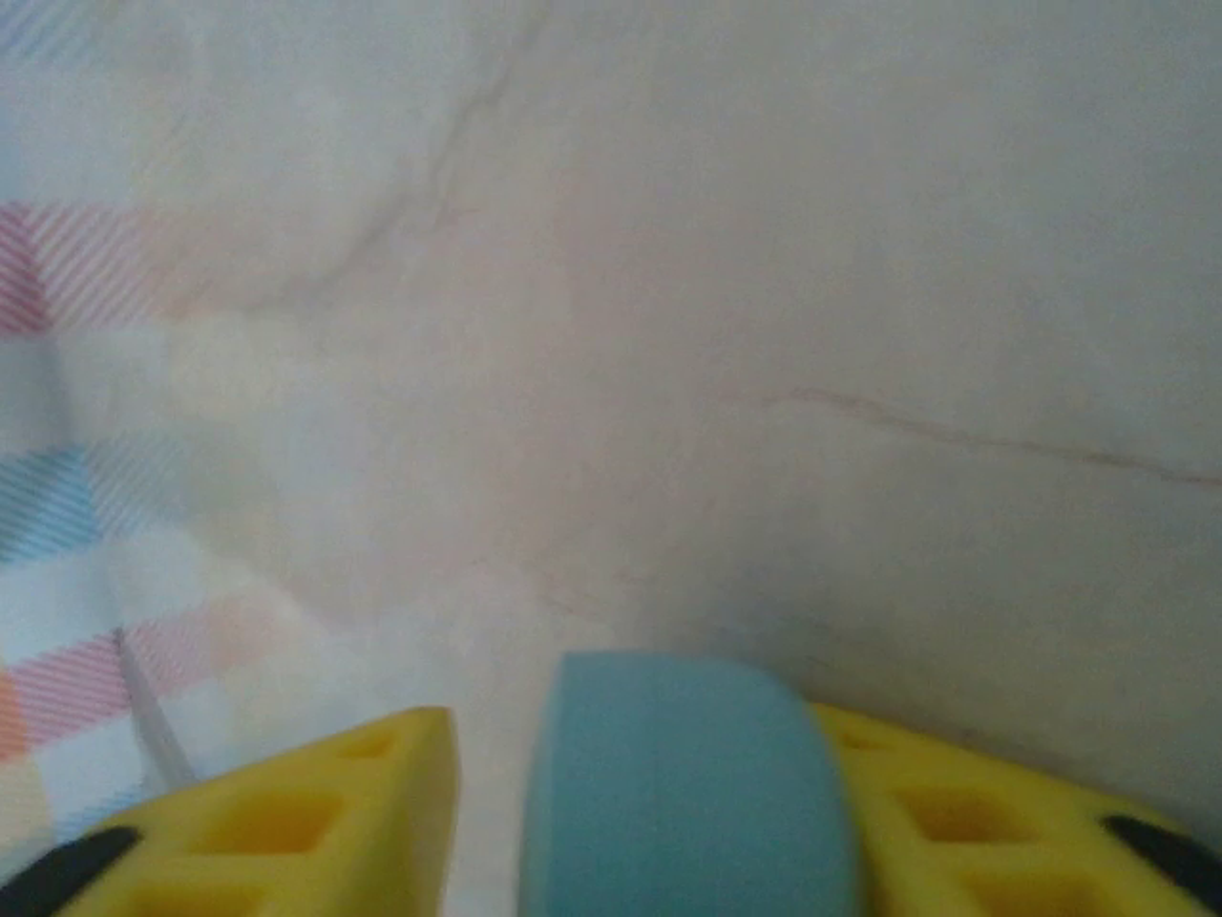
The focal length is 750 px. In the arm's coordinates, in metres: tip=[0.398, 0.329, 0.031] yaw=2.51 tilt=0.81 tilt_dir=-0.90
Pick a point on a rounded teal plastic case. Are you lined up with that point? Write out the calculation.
Rounded teal plastic case: at (688, 784)
Going straight down, the gripper lands at: (702, 689)
Gap right in the picture ≈ 0.021 m
Gap up in the picture ≈ 0.012 m, ignoring height (the point only appears below the landing spot because of the viewpoint)
Picture right, in the arm's axes = (cos(yaw), sin(yaw)) = (cos(2.51), sin(2.51)) = (-0.807, 0.590)
Picture up, in the arm's axes = (-sin(yaw), cos(yaw)) = (-0.590, -0.807)
Move = gap right × picture right + gap up × picture up = 0.021 × (-0.807, 0.590) + 0.012 × (-0.590, -0.807) = (-0.024, 0.003) m
Goal = tip + move = (0.398, 0.329) + (-0.024, 0.003) = (0.374, 0.332) m
Distance to move = √((-0.024)² + 0.003²) = 0.024 m
Lined up (within 0.02 m)? 0.024 ≥ 0.02, so no
